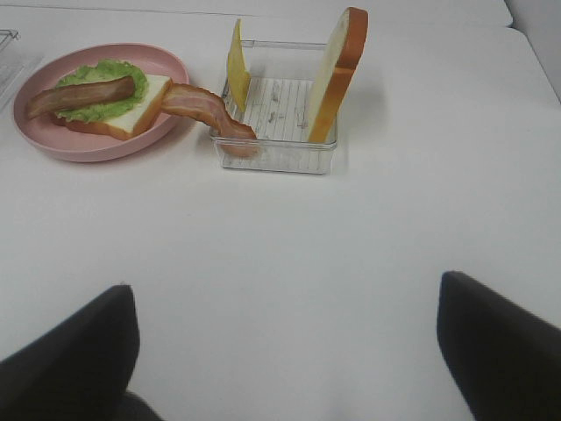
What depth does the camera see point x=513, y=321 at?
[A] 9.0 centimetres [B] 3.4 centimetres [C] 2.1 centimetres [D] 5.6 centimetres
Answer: A
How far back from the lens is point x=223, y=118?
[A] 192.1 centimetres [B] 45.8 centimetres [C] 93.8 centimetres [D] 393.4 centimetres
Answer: B
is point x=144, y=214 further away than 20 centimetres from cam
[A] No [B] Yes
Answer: B
